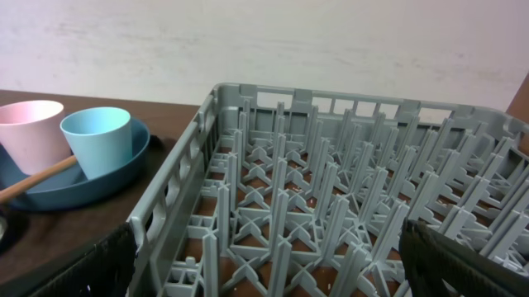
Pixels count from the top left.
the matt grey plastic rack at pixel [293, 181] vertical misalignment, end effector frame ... 128 mm down
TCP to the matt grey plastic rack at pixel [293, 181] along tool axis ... 251 mm
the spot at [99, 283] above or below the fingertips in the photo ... below
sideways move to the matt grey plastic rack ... 42 mm right
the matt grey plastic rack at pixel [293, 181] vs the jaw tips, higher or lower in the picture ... higher
